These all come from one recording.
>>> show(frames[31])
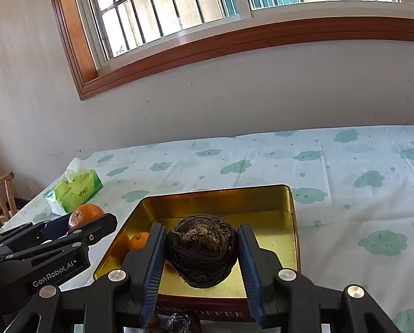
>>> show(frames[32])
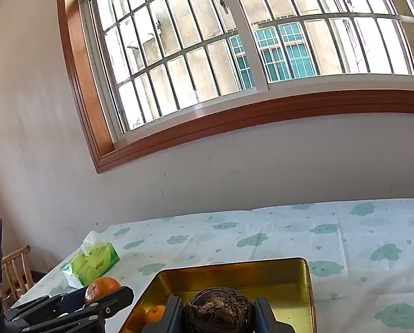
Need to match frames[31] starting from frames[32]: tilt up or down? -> down
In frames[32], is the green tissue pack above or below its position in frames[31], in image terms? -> below
